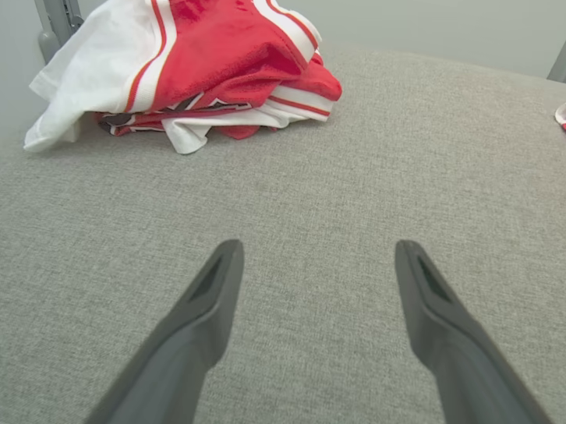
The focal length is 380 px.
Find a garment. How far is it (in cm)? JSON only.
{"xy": [191, 58], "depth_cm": 23.5}
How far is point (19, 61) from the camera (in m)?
0.642
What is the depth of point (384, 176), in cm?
24.9
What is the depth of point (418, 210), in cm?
23.0
